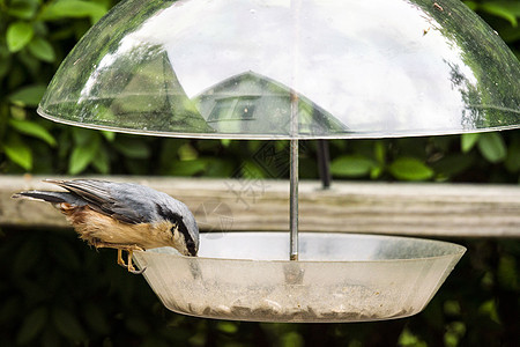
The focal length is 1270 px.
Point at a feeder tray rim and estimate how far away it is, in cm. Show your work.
Location: (455, 250)
Edges: (134, 252), (465, 248)
Apparent span = sqrt((465 - 134)^2 + (252 - 248)^2) = 331 px
Real span ≈ 23.0 cm
Distance = focal length * real span / apparent span = 1270 * 23.0 / 331 = 88.2 cm
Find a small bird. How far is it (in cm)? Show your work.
Location: (124, 216)
Edges: (13, 196), (198, 237)
Apparent span = sqrt((198 - 13)^2 + (237 - 196)^2) = 189 px
Real span ≈ 13.0 cm
Distance = focal length * real span / apparent span = 1270 * 13.0 / 189 = 87.4 cm
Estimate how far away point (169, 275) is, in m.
0.844
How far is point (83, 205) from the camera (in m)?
0.879
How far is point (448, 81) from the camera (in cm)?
80.0
